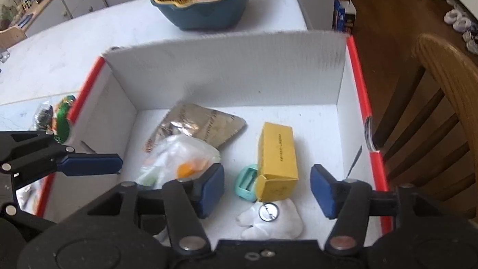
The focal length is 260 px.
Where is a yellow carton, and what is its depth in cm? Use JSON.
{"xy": [278, 175], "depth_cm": 21.1}
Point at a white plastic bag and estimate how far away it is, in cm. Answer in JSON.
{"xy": [180, 155], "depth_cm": 20.1}
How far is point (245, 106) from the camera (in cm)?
32.3
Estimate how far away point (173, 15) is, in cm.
38.6
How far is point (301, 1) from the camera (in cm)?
131.2
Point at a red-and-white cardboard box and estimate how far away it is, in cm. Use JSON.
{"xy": [301, 81], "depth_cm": 28.5}
